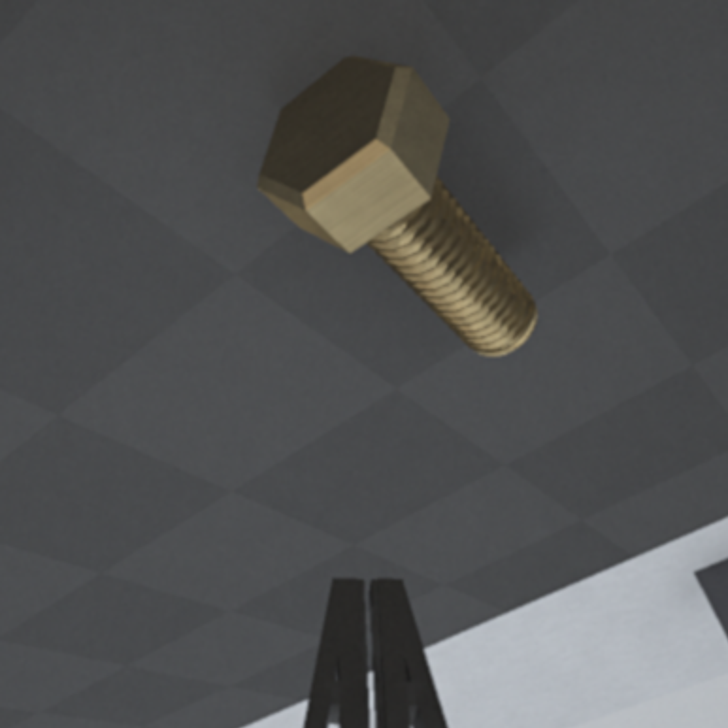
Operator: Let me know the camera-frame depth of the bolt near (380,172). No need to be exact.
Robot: 11 centimetres
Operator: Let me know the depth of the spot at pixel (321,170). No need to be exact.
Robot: 11 centimetres
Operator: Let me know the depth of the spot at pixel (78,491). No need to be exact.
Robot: 19 centimetres
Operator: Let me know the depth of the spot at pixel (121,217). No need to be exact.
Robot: 13 centimetres
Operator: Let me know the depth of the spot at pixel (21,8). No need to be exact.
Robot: 10 centimetres
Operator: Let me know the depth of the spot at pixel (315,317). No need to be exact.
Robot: 16 centimetres
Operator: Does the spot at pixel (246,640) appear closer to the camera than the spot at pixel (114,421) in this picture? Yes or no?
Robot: No
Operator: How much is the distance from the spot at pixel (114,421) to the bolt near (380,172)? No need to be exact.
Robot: 10 centimetres
